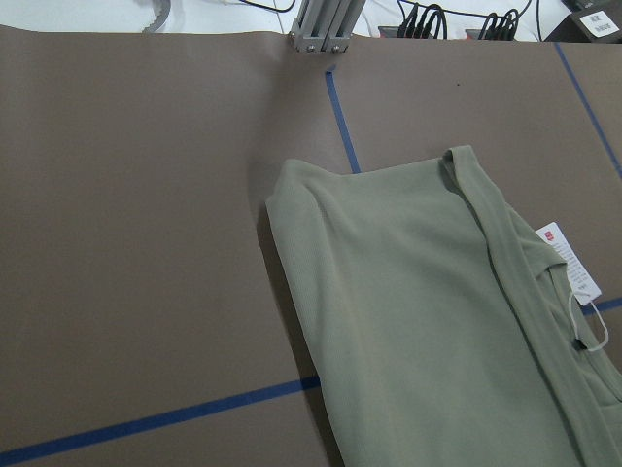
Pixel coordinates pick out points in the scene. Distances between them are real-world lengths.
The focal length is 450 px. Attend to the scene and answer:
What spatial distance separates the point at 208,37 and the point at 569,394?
0.548 meters

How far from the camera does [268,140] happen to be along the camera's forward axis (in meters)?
0.487

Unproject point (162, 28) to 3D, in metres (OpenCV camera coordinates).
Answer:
(-0.209, -0.292, 0.635)

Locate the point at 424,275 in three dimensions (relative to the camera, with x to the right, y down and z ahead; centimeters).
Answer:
(11.7, 4.1, 47.0)

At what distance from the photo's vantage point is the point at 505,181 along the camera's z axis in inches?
22.15

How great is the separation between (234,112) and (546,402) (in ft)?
1.444

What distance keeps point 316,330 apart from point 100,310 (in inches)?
7.18

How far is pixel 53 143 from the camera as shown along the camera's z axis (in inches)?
16.52

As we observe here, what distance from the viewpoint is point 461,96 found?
23.55 inches

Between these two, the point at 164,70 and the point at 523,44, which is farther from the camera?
the point at 523,44

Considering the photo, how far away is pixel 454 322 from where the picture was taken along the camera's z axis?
0.459 meters

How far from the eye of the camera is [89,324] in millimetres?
369

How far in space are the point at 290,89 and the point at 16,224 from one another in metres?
0.310

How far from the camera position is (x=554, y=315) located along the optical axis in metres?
0.496

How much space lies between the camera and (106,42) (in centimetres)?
47.9

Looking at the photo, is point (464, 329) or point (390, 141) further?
point (390, 141)

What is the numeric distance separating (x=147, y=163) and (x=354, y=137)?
0.751ft

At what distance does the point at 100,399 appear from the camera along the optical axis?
351 mm

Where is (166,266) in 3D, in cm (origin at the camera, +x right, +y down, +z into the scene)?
(-13.0, 2.7, 40.5)

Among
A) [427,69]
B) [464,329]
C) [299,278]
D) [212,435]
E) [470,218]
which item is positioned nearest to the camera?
[212,435]

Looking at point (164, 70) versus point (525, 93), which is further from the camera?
point (525, 93)

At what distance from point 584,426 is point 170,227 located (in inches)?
17.77

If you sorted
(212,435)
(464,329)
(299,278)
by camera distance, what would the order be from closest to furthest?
1. (212,435)
2. (299,278)
3. (464,329)
